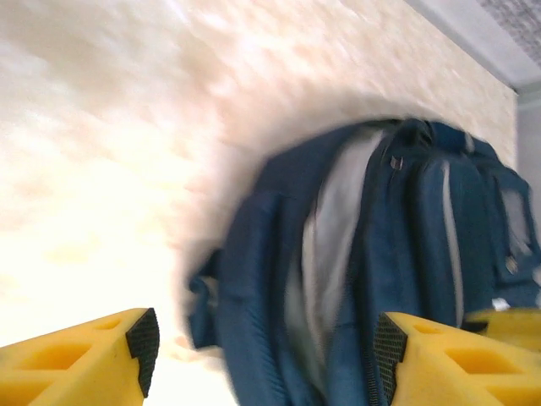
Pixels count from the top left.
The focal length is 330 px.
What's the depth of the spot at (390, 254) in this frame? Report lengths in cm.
22.7
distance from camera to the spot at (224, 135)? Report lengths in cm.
27.4
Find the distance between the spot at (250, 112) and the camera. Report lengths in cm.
29.0
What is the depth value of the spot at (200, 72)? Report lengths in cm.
26.6
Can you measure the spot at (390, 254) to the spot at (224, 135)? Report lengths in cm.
15.7
